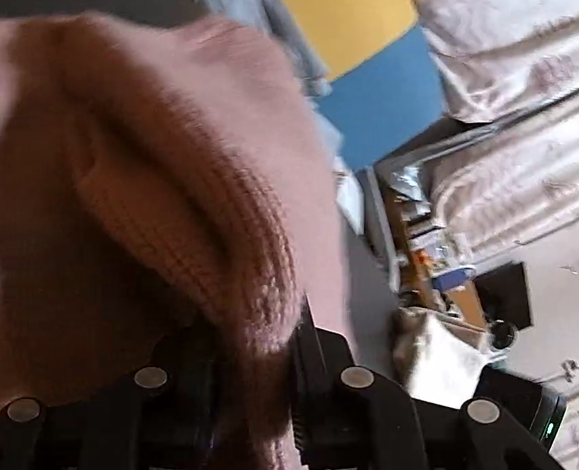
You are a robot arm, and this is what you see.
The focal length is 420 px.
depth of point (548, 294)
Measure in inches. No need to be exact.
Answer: Approximately 111 inches
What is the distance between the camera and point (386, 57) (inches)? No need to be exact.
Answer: Approximately 45 inches
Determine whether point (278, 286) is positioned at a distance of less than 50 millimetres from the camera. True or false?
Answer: False
